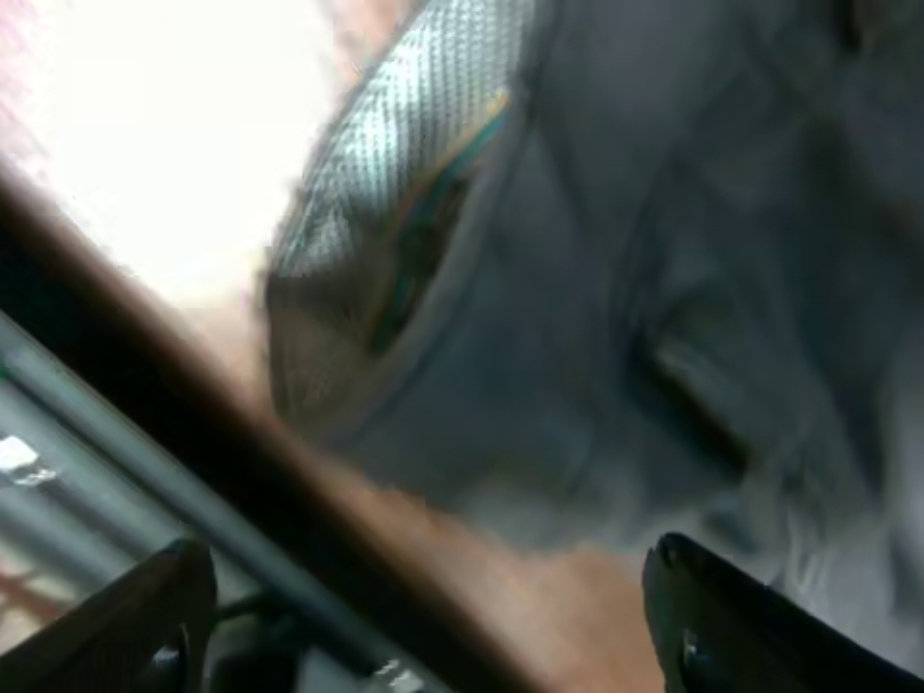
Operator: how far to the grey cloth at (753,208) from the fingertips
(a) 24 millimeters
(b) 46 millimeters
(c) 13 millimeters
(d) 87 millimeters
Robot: (d) 87 millimeters
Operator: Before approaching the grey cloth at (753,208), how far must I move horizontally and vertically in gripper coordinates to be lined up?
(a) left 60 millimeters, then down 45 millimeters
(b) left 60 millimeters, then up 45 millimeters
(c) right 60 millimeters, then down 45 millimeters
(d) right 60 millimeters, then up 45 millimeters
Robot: (d) right 60 millimeters, then up 45 millimeters
